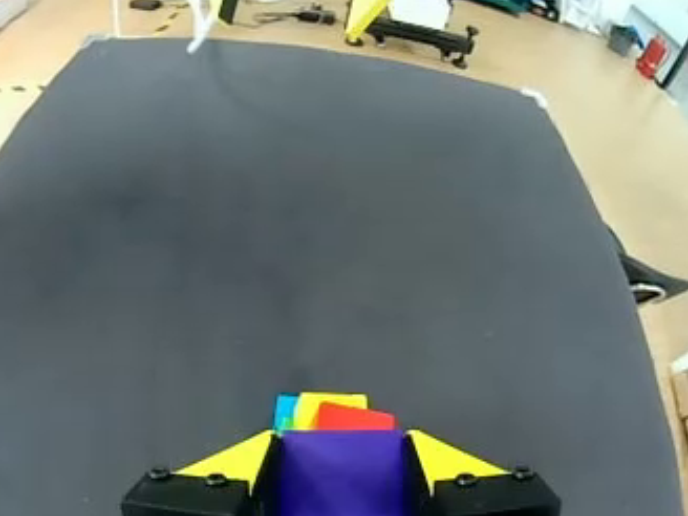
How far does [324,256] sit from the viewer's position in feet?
1.142

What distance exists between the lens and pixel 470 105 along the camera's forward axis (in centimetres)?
54.4

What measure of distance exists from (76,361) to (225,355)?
0.355ft

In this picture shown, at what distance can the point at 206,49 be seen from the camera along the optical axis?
526 millimetres

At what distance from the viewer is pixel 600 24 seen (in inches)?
144.55

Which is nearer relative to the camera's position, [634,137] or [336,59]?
[336,59]

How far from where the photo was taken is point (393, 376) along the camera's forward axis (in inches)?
11.62

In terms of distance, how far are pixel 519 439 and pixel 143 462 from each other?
252mm

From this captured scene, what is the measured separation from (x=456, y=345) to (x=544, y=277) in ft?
0.405

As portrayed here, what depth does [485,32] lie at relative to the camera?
285.4cm

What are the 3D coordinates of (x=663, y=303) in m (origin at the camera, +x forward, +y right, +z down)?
(1.490, 1.327, 0.174)

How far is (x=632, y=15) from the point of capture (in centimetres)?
353.2

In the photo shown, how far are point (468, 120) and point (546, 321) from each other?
28.3 cm

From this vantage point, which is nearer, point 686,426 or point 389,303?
point 389,303

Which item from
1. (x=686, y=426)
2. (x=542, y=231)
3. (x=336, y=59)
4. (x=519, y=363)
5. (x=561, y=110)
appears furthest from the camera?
(x=561, y=110)

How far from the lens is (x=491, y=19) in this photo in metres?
3.089

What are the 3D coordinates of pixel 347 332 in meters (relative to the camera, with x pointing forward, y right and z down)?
(0.310, 0.002, 0.052)

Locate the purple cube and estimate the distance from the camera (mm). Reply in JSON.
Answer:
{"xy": [340, 489], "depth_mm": 101}
